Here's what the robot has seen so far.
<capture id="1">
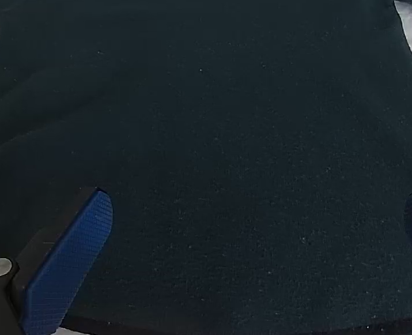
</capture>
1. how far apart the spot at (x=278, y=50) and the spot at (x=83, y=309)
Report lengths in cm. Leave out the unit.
29
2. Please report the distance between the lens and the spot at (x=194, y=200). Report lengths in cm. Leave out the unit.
27
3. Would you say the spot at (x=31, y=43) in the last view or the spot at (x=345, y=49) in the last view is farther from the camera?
spot at (x=31, y=43) in the last view
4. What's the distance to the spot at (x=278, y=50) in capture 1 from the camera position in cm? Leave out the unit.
34
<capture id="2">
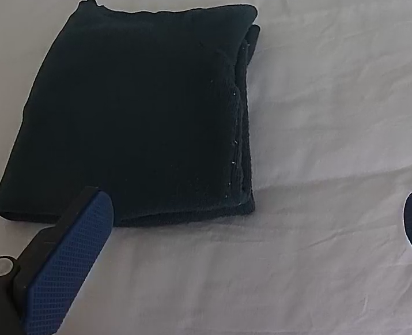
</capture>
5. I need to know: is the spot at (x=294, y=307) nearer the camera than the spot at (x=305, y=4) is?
yes
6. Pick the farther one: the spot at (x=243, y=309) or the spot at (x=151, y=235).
spot at (x=151, y=235)
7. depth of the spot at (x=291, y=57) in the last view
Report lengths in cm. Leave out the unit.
36
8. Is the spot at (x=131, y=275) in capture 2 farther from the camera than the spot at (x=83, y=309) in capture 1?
yes
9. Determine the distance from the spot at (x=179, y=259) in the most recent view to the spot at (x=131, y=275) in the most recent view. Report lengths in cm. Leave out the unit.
4
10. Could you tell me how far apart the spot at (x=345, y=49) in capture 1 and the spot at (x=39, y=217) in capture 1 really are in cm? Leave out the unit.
33
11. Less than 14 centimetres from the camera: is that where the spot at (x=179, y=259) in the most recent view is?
no
